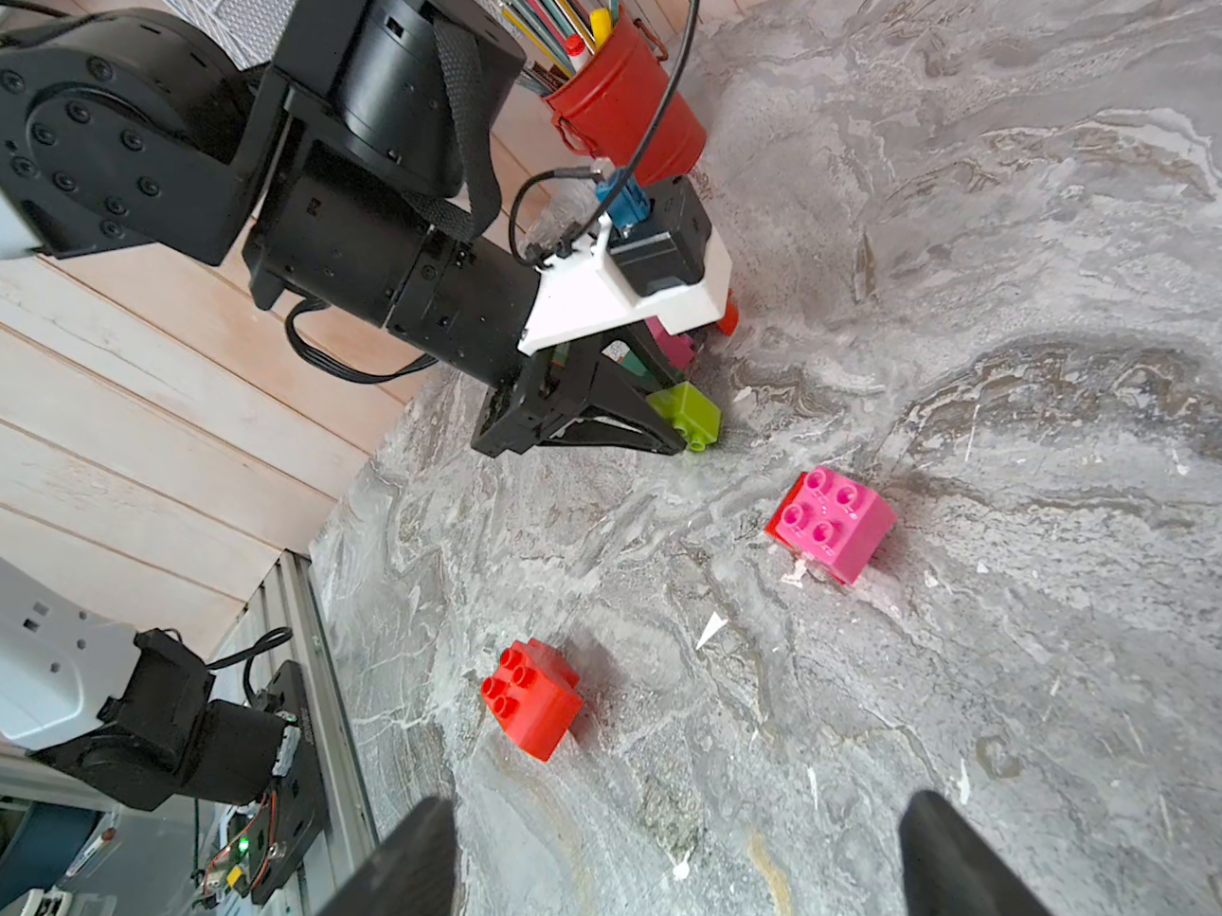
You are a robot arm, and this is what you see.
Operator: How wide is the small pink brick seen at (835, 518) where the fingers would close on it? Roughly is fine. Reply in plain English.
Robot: roughly 0.04 m
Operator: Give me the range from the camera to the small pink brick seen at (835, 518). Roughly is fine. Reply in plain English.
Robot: About 0.25 m.
